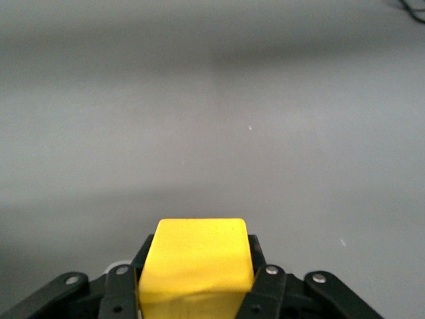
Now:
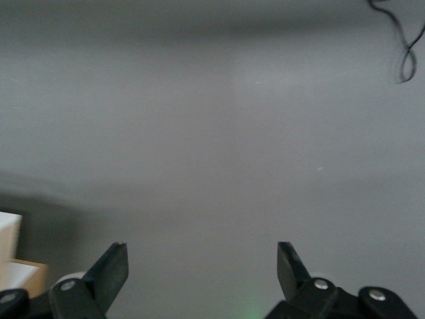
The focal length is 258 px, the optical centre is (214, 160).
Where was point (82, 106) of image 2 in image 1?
[41, 155]
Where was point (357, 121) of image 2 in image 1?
[396, 176]
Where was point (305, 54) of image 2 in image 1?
[315, 87]
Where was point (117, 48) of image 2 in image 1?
[78, 88]
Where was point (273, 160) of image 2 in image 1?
[275, 226]
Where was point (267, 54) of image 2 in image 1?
[262, 88]
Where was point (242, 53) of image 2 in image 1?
[229, 88]
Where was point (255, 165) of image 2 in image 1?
[249, 232]
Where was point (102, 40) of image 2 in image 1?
[62, 80]
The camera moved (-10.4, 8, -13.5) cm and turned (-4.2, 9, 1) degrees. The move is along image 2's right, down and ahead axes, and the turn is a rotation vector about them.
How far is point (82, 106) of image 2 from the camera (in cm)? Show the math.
In image 1: (41, 155)
Lens distortion: small
With the camera's turn undone = (41, 155) rotated by (4.2, -9, -1) degrees = (-26, 138)
Shift in x = -26 - 82 = -108 px
Pixels from centre = -26 - 214 = -240 px
Depth = (focal length · move right - pixels from centre · move ahead) / shift = (258 · (-10.4) - (-240) · (-13.5)) / (-108) = (-2683.2 - 3240) / (-108) = -5923.2 / (-108) = 54.8 cm
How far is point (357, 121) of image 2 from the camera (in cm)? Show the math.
In image 1: (396, 176)
Lens distortion: small
With the camera's turn undone = (396, 176) rotated by (4.2, -9, -1) degrees = (341, 154)
Shift in y = 154 - 121 = 33 px
Pixels from centre = 154 - 160 = -6 px
Depth = (focal length · move down - pixels from centre · move ahead) / shift = (258 · 8 - (-6) · (-13.5)) / 33 = (2064 - 81) / 33 = 1983 / 33 = 60.1 cm
